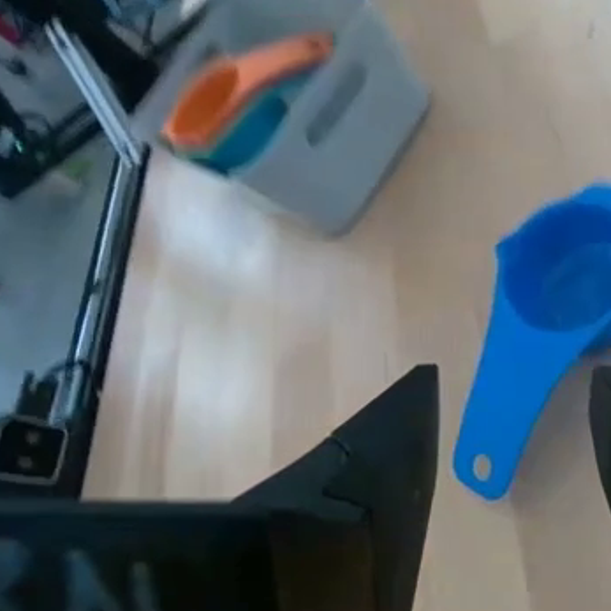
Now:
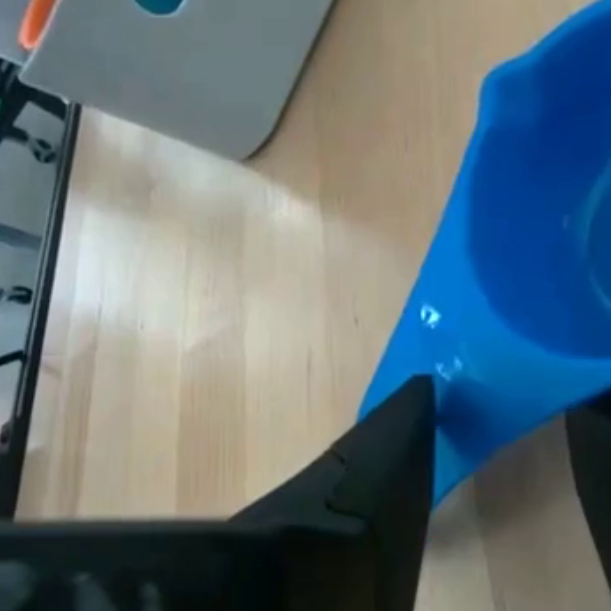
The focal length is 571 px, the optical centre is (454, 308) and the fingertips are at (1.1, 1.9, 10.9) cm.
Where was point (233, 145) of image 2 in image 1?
[331, 230]
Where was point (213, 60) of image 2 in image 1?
[335, 179]
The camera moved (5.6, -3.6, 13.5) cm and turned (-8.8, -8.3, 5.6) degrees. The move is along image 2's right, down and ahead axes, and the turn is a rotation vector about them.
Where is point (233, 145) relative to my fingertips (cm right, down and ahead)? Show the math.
In image 1: (331, 230)
Lens distortion: small
With the camera's turn undone = (331, 230) rotated by (8.8, 8.3, -5.6) degrees = (402, 149)
Parallax in x = 402 - 233 = 169 px
Pixels from centre = 402 - 454 = -52 px
Depth = (focal length * move right - pixels from centre * move ahead) / parallax = (571 * 5.6 - (-52) * 13.5) / 169 = (3197.6 - (-702)) / 169 = 3899.6 / 169 = 23.1 cm
Right of the camera = (x - centre x) * depth / focal length = (233 - 454) * 23.1 / 571 = -8.9 cm
Down from the camera = (y - centre y) * depth / focal length = (145 - 308) * 23.1 / 571 = -6.6 cm
Offset = (right, down, depth) - fingertips = (-8.9, -6.6, 23.1) - (1.1, 1.9, 10.9) = (-10.0, -8.5, 12.2) cm
Between the fingers? no
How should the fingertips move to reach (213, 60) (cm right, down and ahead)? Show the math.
In image 1: (335, 179)
Lens distortion: small
With the camera's turn undone = (335, 179) rotated by (8.8, 8.3, -5.6) degrees = (399, 95)
Parallax in x = 399 - 213 = 186 px
Pixels from centre = 399 - 454 = -55 px
Depth = (focal length * move right - pixels from centre * move ahead) / parallax = (571 * 5.6 - (-55) * 13.5) / 186 = (3197.6 - (-742.5)) / 186 = 3940.1 / 186 = 21.2 cm
Right of the camera = (x - centre x) * depth / focal length = (213 - 454) * 21.2 / 571 = -8.9 cm
Down from the camera = (y - centre y) * depth / focal length = (60 - 308) * 21.2 / 571 = -9.2 cm
Offset = (right, down, depth) - fingertips = (-8.9, -9.2, 21.2) - (1.1, 1.9, 10.9) = (-10.0, -11.1, 10.3) cm
Between the fingers? no
